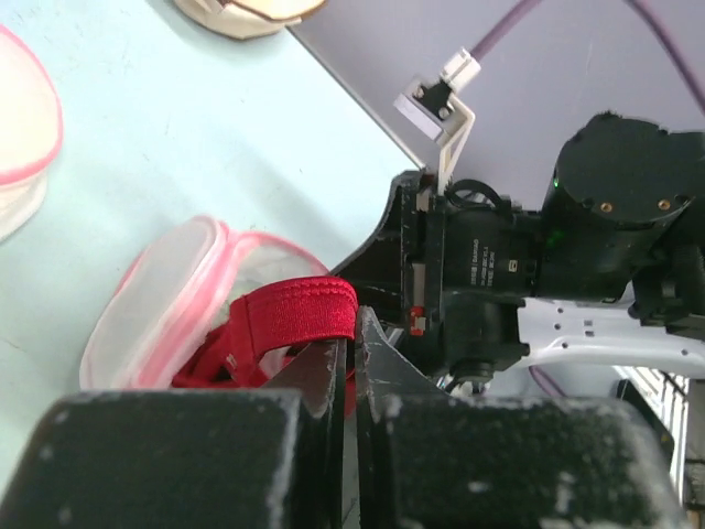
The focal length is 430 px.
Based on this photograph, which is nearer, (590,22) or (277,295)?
(277,295)

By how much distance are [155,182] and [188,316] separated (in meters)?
0.210

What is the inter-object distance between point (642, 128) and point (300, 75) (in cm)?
48.8

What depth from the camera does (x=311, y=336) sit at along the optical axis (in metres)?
0.110

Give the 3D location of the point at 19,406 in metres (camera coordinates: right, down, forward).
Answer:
(-0.256, 0.105, 0.323)

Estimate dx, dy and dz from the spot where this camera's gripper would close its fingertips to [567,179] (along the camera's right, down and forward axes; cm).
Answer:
(9.5, -5.7, 3.9)

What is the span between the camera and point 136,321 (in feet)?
0.994

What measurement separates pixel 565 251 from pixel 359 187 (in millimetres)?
377

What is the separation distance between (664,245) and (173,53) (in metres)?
0.519

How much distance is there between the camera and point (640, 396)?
72.2cm

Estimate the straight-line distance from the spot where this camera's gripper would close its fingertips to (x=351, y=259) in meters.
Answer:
0.152

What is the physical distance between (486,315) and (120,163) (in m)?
0.388

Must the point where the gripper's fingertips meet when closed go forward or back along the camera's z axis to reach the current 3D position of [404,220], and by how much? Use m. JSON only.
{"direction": "forward", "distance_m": 0.113}

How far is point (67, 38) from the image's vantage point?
43.6 centimetres

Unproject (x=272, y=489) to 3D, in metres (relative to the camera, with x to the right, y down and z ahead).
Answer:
(-0.007, 0.017, 0.033)

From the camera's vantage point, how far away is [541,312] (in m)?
0.413

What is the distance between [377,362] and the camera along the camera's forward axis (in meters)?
0.095

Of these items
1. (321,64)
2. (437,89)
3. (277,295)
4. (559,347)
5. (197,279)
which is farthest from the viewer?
(321,64)

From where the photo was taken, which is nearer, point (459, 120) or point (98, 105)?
point (459, 120)

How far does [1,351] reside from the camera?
32.8 centimetres

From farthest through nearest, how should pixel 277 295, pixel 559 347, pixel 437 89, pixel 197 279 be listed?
1. pixel 559 347
2. pixel 197 279
3. pixel 437 89
4. pixel 277 295

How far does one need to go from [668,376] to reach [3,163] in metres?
1.015

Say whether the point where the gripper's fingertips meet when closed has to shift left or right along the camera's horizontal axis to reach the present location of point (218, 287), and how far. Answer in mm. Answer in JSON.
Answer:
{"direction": "left", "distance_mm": 93}

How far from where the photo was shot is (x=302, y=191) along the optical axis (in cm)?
52.4

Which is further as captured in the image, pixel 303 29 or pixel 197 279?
pixel 303 29

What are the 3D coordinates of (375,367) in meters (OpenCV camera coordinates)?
(0.004, 0.021, 0.092)

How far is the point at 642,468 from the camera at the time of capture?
31 millimetres
